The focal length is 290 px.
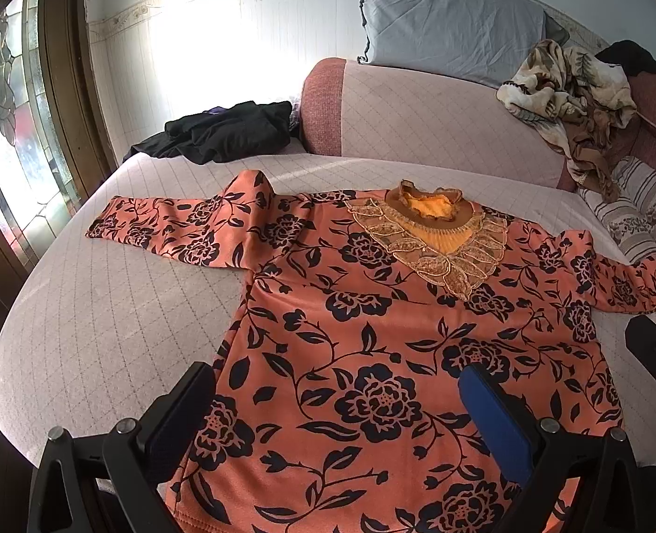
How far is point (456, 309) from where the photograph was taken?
0.280 m

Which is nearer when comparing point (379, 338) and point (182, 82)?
point (379, 338)

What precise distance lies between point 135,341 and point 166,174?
43.3 centimetres

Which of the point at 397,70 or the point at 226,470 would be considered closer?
the point at 226,470

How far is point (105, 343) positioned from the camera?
0.846 feet

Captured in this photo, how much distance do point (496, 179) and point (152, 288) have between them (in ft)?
2.355

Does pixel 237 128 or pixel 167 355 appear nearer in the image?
pixel 167 355

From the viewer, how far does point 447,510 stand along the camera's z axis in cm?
15.1

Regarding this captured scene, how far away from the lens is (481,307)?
0.308 meters

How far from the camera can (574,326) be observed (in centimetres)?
27.4

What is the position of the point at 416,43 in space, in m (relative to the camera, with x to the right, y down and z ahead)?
(0.223, -0.589, 0.556)

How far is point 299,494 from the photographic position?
171mm

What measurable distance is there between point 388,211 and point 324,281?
176 mm

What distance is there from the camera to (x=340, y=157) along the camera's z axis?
0.626 metres

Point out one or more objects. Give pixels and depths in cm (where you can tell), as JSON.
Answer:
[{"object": "black garment", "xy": [224, 130], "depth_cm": 54.5}, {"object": "pink quilted bed", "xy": [103, 315], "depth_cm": 28.8}, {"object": "stained-glass window", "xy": [4, 147]}]

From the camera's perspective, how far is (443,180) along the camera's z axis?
542 millimetres

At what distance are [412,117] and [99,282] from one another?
27.25 inches

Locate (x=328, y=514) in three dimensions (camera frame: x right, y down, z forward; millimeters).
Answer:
(-2, 188, 158)
